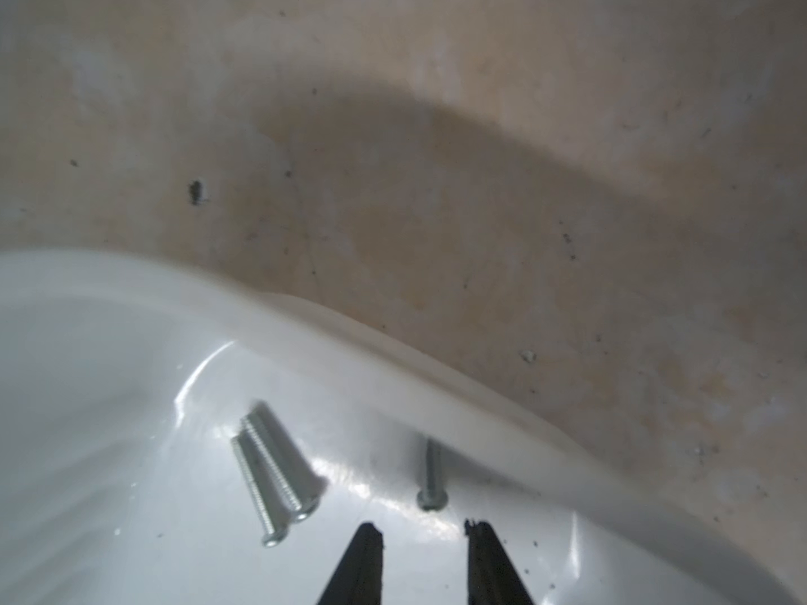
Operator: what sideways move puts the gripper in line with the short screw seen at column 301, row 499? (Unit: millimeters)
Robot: 32 mm left
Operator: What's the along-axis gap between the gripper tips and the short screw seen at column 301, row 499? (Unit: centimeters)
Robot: 2.1 cm
